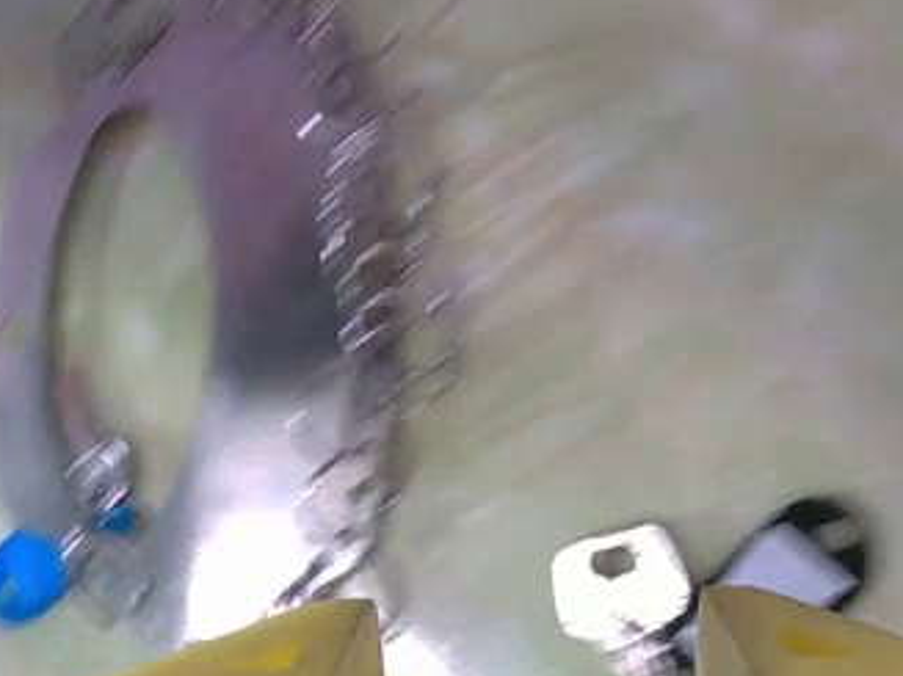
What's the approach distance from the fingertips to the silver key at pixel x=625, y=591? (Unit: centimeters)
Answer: 10.2 cm from the fingertips.
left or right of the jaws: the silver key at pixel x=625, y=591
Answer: Right, no doubt.
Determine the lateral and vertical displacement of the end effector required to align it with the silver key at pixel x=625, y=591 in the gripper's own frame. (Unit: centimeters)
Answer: Go 2.0 cm right and 9.1 cm down.
